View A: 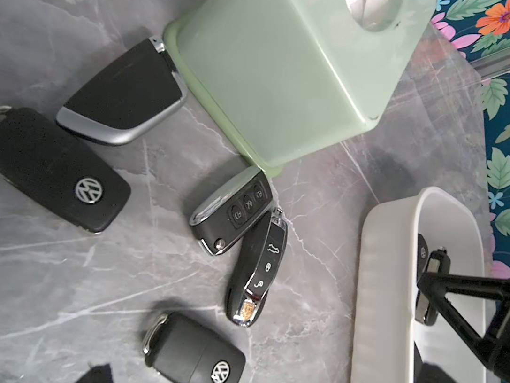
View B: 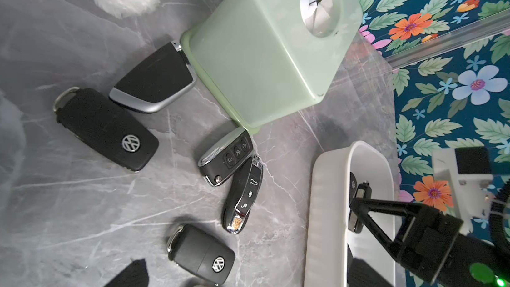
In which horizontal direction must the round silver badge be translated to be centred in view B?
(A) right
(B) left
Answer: A
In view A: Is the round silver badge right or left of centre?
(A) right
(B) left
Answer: B
